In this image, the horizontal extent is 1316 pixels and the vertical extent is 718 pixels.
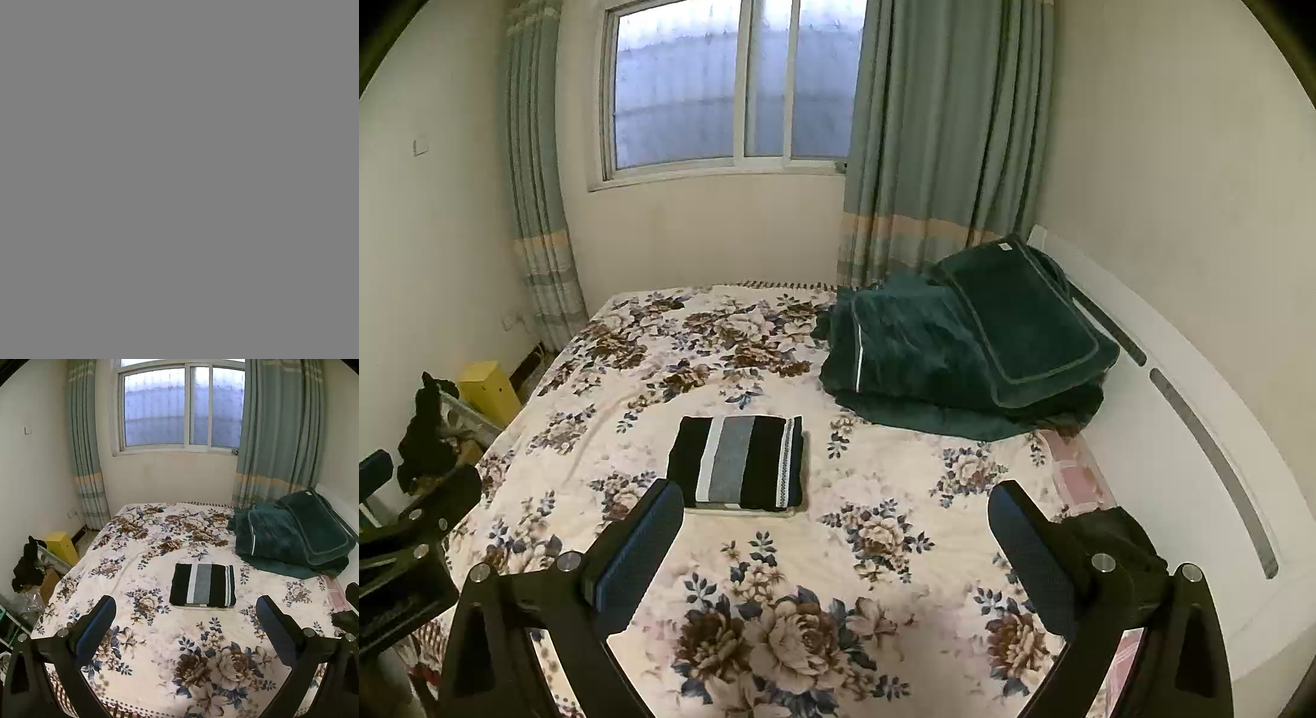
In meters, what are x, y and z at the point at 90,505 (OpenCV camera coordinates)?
(-1.241, -0.465, 2.095)

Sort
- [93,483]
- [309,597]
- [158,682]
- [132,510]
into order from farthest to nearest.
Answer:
[93,483] → [132,510] → [309,597] → [158,682]

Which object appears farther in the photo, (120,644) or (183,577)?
(183,577)

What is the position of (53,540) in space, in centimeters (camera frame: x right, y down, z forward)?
(-120.6, 0.2, 129.2)

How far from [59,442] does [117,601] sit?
2107 mm

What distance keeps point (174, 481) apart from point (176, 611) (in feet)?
4.76

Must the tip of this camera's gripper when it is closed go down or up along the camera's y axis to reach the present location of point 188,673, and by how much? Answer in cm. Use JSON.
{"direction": "down", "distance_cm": 44.2}

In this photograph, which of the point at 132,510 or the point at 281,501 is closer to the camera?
the point at 281,501

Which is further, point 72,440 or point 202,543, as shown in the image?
point 72,440

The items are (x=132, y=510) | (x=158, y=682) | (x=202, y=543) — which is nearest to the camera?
(x=158, y=682)

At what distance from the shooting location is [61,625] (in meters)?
0.58

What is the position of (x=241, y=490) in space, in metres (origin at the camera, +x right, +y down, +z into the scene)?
(0.606, -0.480, 1.542)

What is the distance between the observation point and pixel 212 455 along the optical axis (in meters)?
1.53

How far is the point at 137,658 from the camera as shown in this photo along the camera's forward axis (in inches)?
19.98

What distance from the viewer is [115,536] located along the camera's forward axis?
3.718 ft

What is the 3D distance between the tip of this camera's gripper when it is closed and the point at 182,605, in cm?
63.7

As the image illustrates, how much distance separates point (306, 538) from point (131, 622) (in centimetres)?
105.2

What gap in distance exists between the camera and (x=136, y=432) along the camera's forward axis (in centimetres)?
181.4

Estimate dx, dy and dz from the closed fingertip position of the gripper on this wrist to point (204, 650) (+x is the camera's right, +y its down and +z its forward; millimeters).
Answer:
(89, 389, 413)

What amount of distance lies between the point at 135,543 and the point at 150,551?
12.9cm

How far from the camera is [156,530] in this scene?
1183 mm

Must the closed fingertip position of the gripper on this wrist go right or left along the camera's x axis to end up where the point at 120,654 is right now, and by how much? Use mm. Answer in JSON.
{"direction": "left", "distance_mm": 240}

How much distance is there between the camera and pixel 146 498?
2.02 metres

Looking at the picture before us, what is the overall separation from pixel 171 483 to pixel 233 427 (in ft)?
3.15

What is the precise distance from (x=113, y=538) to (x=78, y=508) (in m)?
1.47

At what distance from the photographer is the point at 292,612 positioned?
64.8cm

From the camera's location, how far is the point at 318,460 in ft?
3.60
